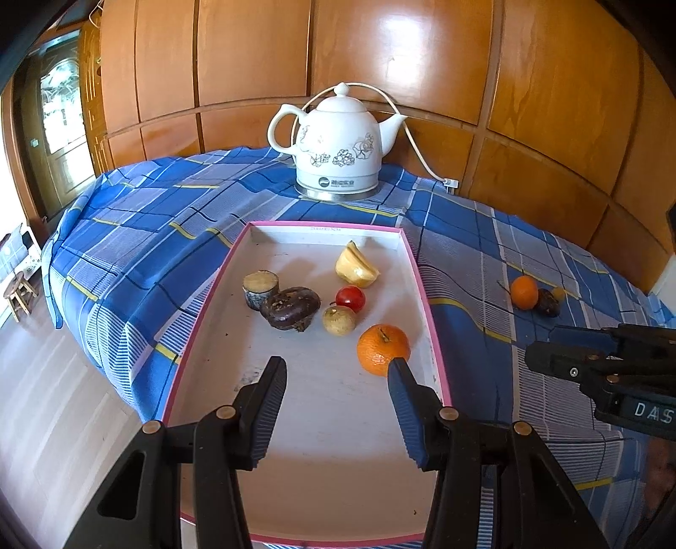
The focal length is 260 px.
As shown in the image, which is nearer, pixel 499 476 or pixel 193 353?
pixel 499 476

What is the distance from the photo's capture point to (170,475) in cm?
5.0

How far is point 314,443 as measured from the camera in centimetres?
15.6

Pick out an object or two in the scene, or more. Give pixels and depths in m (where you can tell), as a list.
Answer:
- dark lumpy fruit (290, 307): 0.199 m
- tan round fruit (338, 320): 0.205 m
- white floral kettle (338, 148): 0.349 m
- pink-rimmed white tray (403, 299): 0.254 m
- small stool (19, 292)
- red tomato (350, 298): 0.226 m

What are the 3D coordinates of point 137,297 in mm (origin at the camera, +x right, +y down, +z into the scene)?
(-234, 4, 240)

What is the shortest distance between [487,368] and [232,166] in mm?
648

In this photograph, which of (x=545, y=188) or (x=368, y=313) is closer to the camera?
(x=368, y=313)

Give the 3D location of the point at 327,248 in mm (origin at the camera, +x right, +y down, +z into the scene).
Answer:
(-10, -55, 307)

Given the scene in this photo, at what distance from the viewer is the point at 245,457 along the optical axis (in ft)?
0.200

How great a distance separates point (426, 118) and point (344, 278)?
0.433m

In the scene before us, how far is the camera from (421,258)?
288mm

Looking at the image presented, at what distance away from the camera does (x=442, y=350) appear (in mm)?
204

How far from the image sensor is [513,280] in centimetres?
30.6

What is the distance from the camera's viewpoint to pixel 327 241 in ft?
1.020

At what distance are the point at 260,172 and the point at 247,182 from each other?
45 millimetres

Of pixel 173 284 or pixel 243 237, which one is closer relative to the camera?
pixel 173 284

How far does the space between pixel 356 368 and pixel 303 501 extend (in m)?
0.111

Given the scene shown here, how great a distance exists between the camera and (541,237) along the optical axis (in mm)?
407
